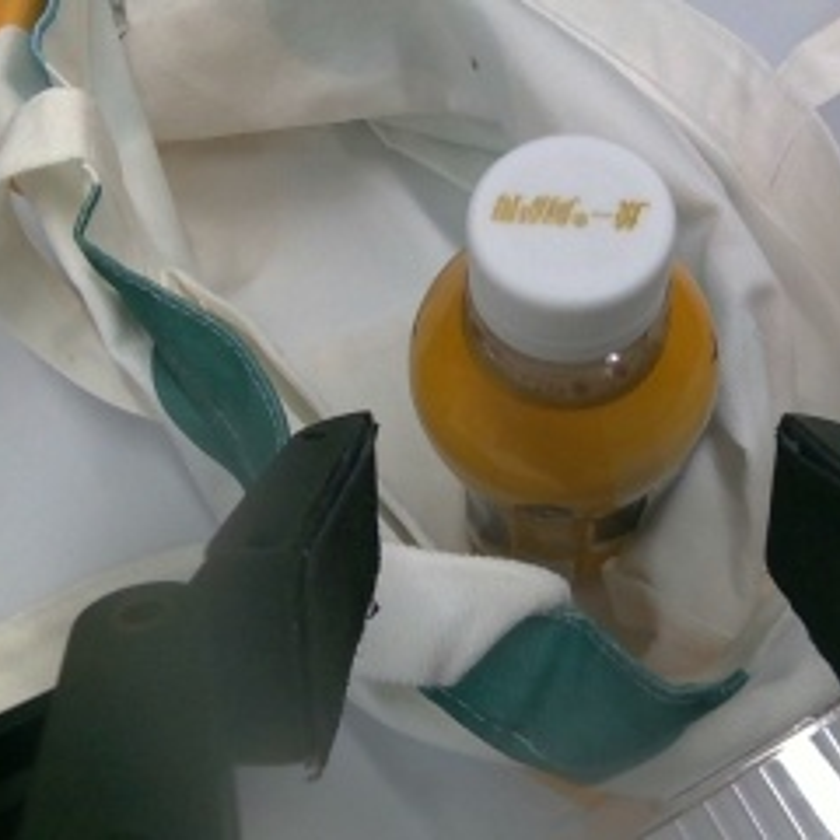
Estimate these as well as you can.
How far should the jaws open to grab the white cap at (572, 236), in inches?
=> Approximately 1.1 in.
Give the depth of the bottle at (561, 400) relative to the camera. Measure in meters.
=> The camera is 0.126 m from the bottle at (561, 400).
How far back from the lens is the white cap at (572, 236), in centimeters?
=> 10.4 cm or so.
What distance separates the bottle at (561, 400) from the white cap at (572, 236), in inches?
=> Estimated: 1.2 in.
